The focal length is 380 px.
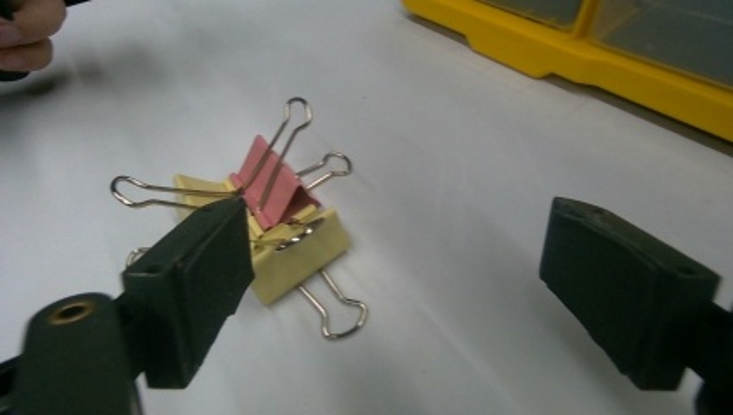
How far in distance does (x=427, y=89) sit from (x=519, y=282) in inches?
5.31

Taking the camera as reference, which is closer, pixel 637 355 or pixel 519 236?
pixel 637 355

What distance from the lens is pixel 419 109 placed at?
0.22 meters

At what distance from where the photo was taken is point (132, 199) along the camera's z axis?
0.19 m

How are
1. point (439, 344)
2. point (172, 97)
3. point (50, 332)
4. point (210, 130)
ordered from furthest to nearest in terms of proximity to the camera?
point (172, 97) → point (210, 130) → point (439, 344) → point (50, 332)

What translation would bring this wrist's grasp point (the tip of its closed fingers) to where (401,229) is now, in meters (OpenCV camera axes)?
(0.007, 0.003, 0.052)

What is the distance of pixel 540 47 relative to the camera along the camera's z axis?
0.694ft

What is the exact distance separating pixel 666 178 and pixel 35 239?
0.968ft

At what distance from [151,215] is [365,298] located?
0.367 ft

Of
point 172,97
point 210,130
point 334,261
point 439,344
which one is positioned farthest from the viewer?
point 172,97

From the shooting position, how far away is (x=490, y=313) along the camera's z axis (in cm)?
13.8

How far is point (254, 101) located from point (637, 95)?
8.31 inches

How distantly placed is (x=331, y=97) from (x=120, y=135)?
0.413ft

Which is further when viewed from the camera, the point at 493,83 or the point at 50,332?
the point at 493,83

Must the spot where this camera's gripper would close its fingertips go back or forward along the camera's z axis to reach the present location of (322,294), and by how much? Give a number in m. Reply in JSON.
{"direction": "forward", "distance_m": 0.034}

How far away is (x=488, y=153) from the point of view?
193 millimetres

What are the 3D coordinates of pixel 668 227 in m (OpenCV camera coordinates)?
(0.128, 0.009, 0.157)

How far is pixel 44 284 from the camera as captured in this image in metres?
0.16

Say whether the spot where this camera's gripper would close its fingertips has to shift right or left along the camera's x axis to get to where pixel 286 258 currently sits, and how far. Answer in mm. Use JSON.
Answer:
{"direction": "left", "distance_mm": 39}

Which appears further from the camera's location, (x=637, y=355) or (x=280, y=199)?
(x=280, y=199)

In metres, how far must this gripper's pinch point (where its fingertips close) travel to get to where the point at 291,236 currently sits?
0.05

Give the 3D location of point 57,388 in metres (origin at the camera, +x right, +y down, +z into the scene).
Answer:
(-0.039, 0.023, 0.048)

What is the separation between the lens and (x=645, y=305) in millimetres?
69

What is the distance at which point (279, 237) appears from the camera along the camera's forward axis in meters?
0.15

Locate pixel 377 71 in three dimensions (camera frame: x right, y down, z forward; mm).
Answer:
(8, -89, 247)

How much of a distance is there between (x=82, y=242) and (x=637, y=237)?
0.21m

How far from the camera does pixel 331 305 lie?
14.4 centimetres
